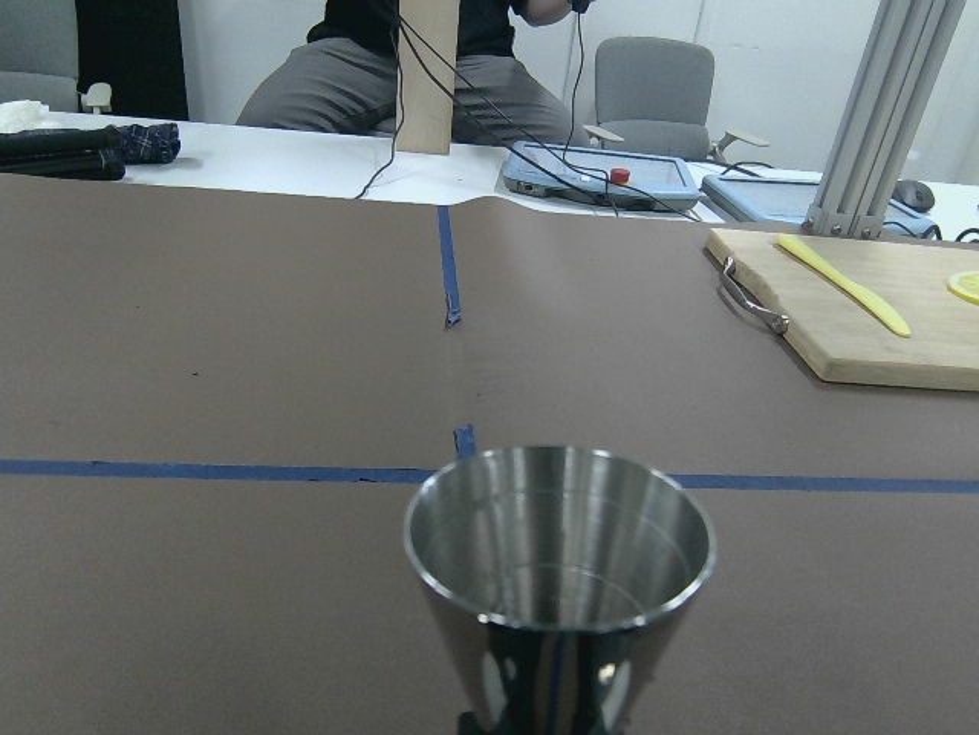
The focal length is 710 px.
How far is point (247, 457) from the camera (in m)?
0.335
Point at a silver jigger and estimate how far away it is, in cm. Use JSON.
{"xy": [562, 559], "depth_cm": 20.6}
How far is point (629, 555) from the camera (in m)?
0.199
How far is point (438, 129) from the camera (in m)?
1.220
